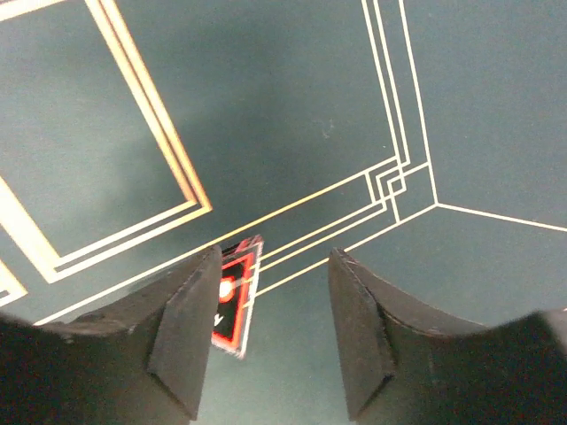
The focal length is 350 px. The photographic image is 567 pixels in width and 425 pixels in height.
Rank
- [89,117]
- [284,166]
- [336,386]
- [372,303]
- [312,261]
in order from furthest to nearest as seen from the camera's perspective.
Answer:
[336,386]
[312,261]
[284,166]
[89,117]
[372,303]

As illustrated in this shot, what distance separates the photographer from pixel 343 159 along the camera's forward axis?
18.1 cm

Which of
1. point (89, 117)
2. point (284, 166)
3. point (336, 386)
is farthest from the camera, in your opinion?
point (336, 386)

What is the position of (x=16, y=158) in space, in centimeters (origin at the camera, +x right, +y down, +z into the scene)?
(-10.6, -2.1, 13.8)

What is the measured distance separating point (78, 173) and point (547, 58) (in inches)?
10.10

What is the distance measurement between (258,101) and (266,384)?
16.7cm

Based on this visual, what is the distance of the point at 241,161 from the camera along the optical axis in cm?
16.6

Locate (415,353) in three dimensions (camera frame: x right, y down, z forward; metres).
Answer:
(0.023, 0.025, 0.060)

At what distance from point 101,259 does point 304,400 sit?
158 mm

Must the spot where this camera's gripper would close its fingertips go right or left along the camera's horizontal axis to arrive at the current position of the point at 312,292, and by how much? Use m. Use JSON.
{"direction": "right", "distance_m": 0.021}

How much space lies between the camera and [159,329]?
0.076m

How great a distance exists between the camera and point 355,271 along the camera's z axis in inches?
4.44

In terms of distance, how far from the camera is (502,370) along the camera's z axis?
4.2cm

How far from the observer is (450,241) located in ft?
0.728

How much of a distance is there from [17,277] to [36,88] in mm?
82

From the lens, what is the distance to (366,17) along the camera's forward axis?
0.530 feet

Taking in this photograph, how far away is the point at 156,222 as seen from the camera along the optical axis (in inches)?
6.41

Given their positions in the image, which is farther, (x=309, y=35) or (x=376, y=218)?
(x=376, y=218)

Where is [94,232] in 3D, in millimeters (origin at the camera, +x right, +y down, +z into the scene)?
(-84, 10, 156)

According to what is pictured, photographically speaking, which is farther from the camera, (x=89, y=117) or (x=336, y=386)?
(x=336, y=386)

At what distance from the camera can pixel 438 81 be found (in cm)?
18.3

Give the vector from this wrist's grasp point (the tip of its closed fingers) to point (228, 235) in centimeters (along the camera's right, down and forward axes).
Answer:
(-2.4, -0.7, 2.6)

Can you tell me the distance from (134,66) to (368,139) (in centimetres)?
11.5

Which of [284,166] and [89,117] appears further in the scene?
[284,166]

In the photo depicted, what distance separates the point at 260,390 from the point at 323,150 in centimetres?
15.0

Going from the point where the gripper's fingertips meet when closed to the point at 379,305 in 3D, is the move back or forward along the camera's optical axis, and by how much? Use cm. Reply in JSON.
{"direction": "back", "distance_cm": 6.4}

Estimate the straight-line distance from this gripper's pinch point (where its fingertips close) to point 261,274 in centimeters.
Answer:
4.2
